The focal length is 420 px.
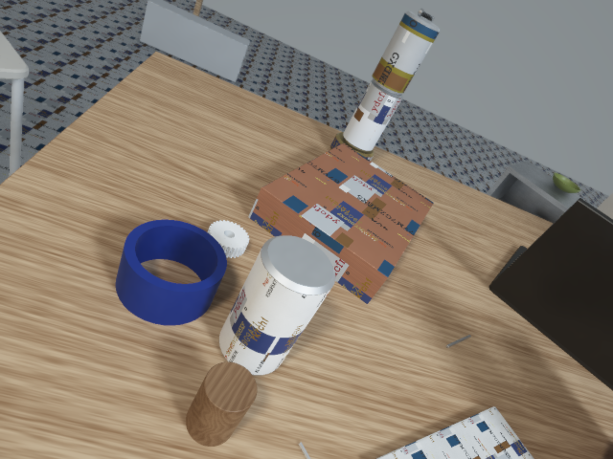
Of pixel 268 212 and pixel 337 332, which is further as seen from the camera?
pixel 268 212

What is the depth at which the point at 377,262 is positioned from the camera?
20.45 inches

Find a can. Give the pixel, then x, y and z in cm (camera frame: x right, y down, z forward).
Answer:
[276,303], at (-2.3, 5.8, 33.0)

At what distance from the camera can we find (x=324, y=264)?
0.353 meters

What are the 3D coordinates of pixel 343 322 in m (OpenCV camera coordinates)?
(0.043, 0.108, 0.491)

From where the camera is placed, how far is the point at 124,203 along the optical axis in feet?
1.604

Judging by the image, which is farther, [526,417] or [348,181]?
[348,181]

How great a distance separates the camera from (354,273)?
52.4 cm

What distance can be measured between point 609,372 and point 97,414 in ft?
2.175

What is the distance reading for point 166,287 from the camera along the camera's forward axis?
1.186ft

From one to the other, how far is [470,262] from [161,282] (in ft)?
1.826

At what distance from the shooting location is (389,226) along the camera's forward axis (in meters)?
0.602

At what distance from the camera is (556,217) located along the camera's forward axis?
168.1cm

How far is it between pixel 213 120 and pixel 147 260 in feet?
1.215

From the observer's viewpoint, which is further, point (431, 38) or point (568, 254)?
point (431, 38)

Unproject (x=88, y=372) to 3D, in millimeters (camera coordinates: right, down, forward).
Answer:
(-169, 111, 330)

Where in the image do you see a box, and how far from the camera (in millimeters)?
[345, 215], 573 millimeters

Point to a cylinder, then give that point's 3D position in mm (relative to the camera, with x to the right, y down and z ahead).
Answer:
(220, 404), at (-60, 122, 297)

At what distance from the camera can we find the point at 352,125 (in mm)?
804

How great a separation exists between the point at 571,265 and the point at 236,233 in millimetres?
443
